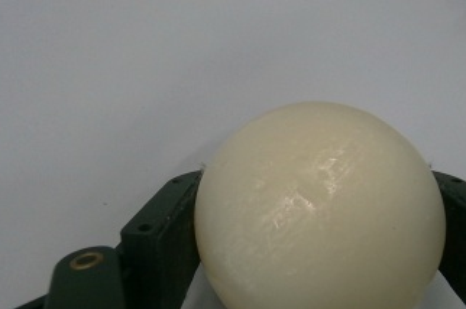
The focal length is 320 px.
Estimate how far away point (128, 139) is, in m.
0.12
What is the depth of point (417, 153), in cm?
7.7
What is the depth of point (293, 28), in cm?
14.9
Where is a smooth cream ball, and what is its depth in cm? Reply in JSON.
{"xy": [320, 218], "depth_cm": 6.4}
